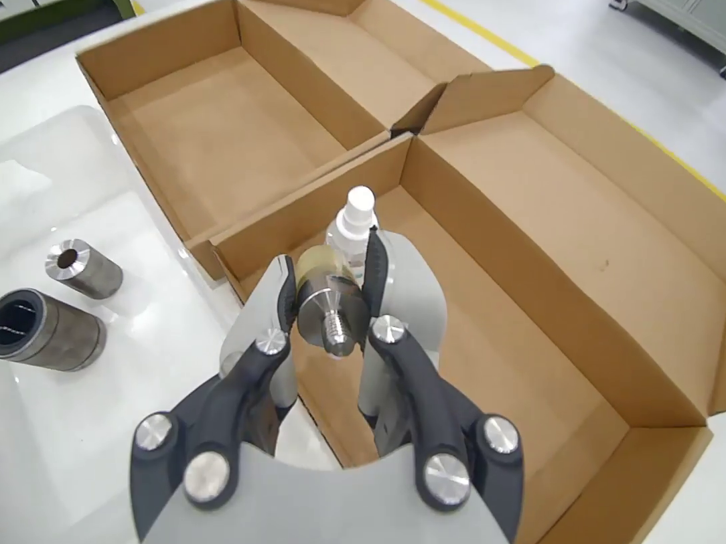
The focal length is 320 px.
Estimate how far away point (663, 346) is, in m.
0.22
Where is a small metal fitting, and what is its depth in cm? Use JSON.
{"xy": [324, 305], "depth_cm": 10.9}
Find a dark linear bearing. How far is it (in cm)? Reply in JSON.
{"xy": [43, 332], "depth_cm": 21.3}
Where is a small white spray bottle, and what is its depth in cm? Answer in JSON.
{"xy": [355, 225], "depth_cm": 18.8}
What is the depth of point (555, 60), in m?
1.48
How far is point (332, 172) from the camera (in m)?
0.28
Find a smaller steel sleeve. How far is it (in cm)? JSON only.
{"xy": [84, 269], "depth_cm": 25.6}
